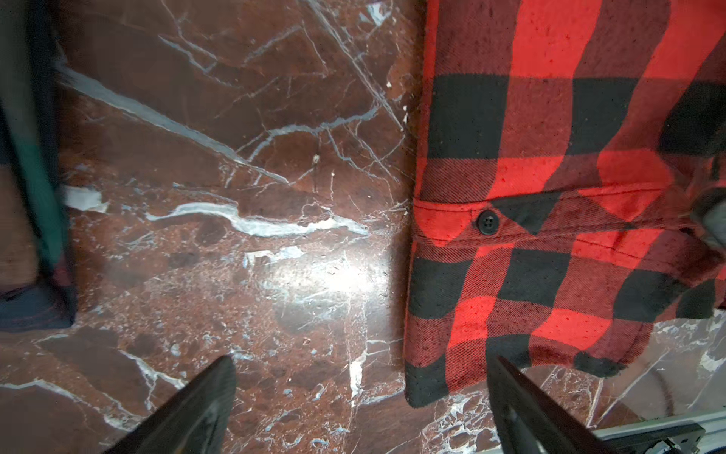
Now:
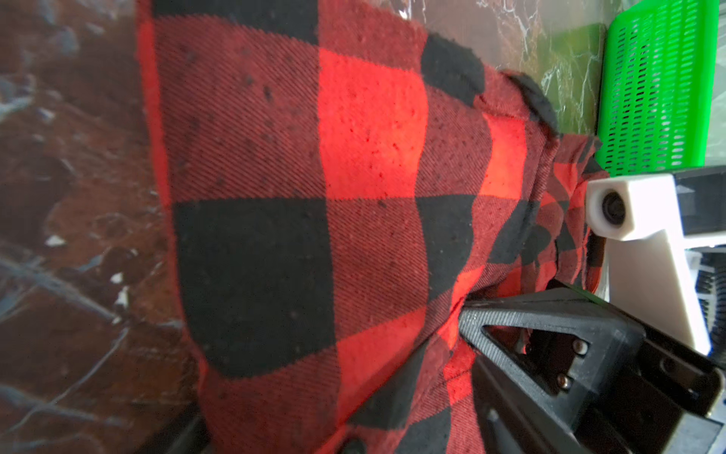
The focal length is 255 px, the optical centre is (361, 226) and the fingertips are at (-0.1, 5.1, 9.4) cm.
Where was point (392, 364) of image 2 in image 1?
[529, 184]
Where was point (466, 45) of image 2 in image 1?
out of view
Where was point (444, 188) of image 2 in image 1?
[604, 71]
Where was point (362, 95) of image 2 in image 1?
[550, 2]
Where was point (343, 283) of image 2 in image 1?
[508, 127]
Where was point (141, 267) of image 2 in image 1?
[413, 104]
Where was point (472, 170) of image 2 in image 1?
[636, 53]
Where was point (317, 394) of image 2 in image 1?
[482, 176]
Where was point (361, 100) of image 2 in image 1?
[548, 5]
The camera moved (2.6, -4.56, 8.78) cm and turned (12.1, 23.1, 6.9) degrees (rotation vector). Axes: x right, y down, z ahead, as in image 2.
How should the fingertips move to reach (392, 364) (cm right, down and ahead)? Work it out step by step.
Same point in image 1: (529, 184)
Lens distortion: small, but non-square pixels can throw off triangulation
Depth ≈ 9.3 cm
Right of the camera ≈ 1.1 cm
Down from the camera ≈ 4.7 cm
From the fingertips = (right, down, depth) - fingertips = (1.1, 4.7, 9.3) - (-0.1, 5.1, 9.4) = (1.2, -0.4, -0.1) cm
Is that point where the fingertips would close? yes
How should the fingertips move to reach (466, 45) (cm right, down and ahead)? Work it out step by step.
Same point in image 1: out of view, so can't triangulate
Depth ≈ 16.9 cm
Right of the camera ≈ 7.0 cm
Down from the camera ≈ -11.2 cm
From the fingertips = (right, down, depth) - fingertips = (7.0, -11.2, 16.9) - (-0.1, 5.1, 9.4) = (7.1, -16.3, 7.5) cm
Is that point where the fingertips would close? no
